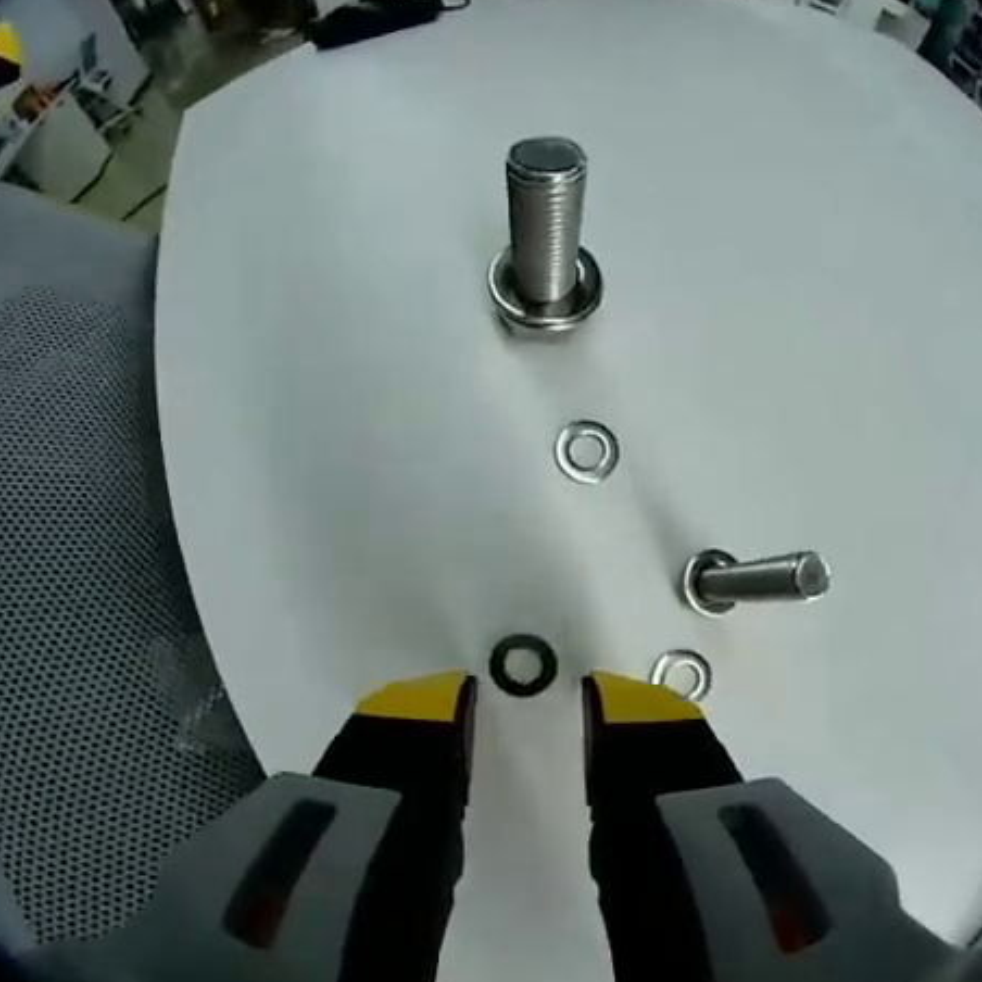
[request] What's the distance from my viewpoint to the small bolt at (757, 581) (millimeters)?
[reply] 87 millimeters.
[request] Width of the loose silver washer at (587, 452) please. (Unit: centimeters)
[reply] 2.0 centimeters.
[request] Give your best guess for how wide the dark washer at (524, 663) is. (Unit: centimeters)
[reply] 2.0 centimeters.
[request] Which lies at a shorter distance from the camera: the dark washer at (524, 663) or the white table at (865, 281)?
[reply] The dark washer.
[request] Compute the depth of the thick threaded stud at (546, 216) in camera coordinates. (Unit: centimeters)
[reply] 10.0 centimeters.
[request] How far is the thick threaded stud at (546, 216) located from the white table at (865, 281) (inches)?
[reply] 6.8 inches.
